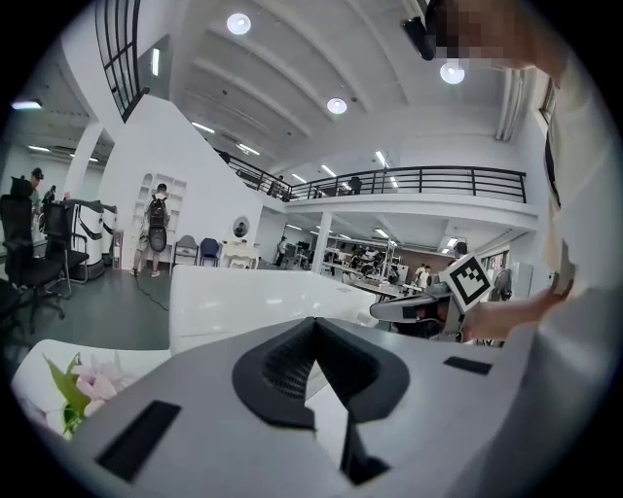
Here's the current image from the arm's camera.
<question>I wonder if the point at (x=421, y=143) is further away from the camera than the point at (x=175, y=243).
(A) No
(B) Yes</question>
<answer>B</answer>
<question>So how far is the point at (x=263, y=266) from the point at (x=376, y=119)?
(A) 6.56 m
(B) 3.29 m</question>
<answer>A</answer>
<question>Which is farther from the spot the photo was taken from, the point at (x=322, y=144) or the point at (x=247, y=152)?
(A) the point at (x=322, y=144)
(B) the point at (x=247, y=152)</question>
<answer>B</answer>
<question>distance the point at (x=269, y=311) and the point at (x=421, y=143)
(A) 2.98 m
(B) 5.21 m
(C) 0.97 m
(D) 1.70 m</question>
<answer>B</answer>
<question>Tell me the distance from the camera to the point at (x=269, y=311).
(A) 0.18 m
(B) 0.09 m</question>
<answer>A</answer>
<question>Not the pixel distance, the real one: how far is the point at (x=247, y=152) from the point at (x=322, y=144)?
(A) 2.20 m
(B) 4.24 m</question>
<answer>B</answer>
